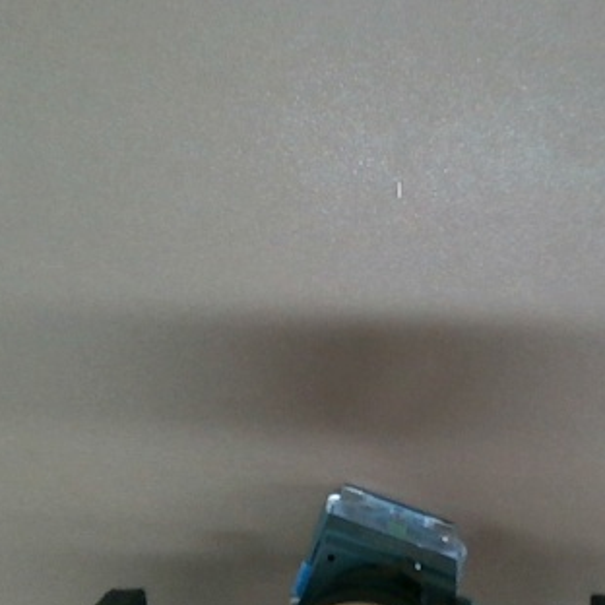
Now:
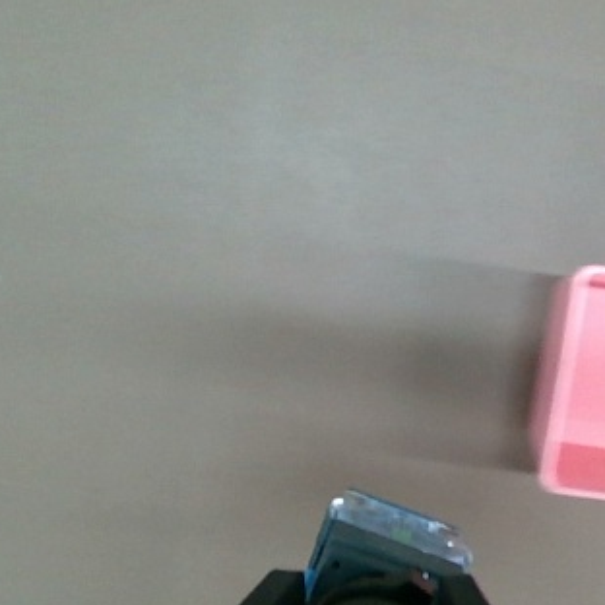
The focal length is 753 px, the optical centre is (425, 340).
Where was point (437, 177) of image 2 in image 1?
out of view
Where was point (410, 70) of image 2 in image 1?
out of view
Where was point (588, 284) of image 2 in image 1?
out of view
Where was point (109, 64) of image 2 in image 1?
out of view
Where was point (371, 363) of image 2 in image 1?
out of view
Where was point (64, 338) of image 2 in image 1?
[544, 306]
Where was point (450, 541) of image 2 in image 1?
moved
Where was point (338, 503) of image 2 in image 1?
moved
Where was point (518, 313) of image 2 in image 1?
out of view
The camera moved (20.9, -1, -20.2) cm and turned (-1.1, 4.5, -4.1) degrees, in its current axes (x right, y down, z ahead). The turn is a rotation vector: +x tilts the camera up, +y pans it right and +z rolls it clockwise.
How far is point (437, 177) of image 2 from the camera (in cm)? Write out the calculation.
Match in image 1: out of view, so can't triangulate
Depth by eye ~ 40.2 cm
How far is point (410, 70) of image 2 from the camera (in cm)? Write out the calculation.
Match in image 1: out of view, so can't triangulate
Depth by eye ~ 39.4 cm
